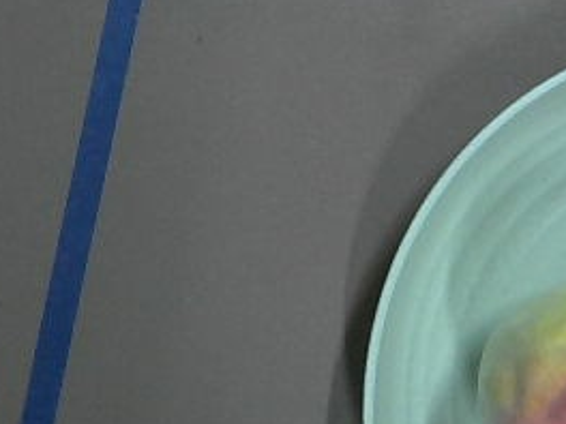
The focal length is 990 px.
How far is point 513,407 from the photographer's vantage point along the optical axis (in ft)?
0.84

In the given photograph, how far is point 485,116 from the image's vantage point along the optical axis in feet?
1.03

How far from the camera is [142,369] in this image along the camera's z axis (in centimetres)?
31.1

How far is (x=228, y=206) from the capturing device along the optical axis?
0.31 meters

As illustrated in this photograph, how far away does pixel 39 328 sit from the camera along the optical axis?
1.012 ft

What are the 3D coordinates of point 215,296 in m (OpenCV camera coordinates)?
(-0.021, 0.026, 0.311)

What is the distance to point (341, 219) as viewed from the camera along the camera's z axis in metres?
0.31

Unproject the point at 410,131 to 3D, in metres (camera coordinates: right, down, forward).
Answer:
(0.040, -0.025, 0.312)

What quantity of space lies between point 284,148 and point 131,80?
0.05 meters

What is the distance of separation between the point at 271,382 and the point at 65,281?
0.07 metres

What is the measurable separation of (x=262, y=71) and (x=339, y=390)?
0.10 meters

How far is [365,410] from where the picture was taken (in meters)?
0.28

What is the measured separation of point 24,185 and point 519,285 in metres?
0.16

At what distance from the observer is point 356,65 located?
0.31 m

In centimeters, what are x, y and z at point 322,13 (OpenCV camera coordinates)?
(1.3, -6.3, 30.8)

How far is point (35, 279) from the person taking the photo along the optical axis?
12.11 inches

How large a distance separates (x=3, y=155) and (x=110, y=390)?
79 millimetres

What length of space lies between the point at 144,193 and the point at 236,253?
1.34 inches
